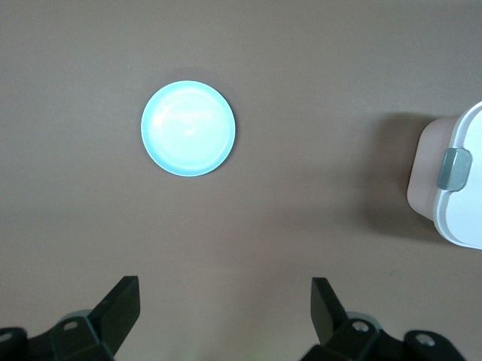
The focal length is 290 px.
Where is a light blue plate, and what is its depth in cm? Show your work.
Pixel: (187, 128)
Endpoints: (188, 80), (188, 176)
Span in pixels = 176 - 80 = 96 px
Real span ≈ 18.6 cm
Depth = focal length × real span / span in pixels = 290 × 18.6 / 96 = 56.2 cm
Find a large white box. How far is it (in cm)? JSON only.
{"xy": [462, 180], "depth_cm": 44.2}
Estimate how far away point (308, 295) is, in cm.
63.6
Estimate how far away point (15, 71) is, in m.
0.576
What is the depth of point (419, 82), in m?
0.568
